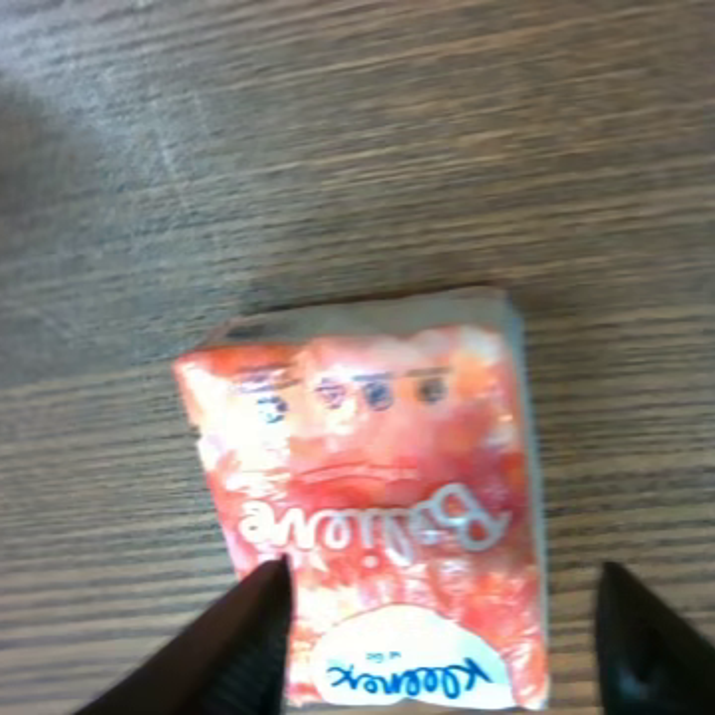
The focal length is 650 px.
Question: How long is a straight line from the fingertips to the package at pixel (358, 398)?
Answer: 31 mm.

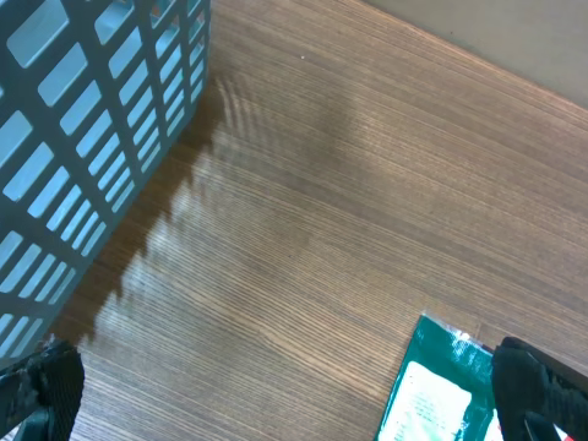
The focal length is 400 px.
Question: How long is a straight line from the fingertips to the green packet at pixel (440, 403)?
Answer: 260 mm.

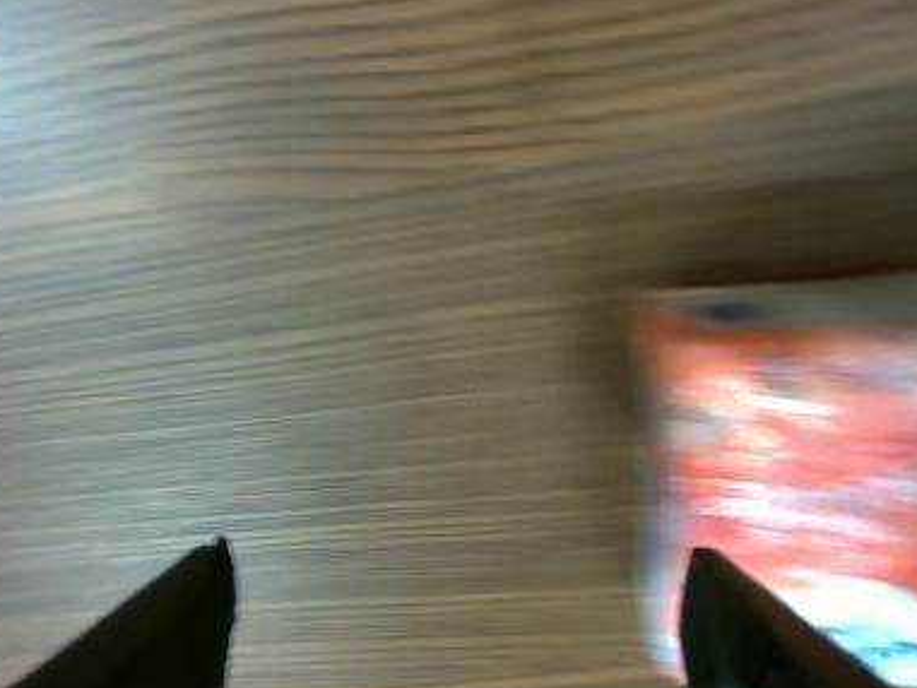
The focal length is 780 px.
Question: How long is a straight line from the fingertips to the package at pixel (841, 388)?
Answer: 75 mm.

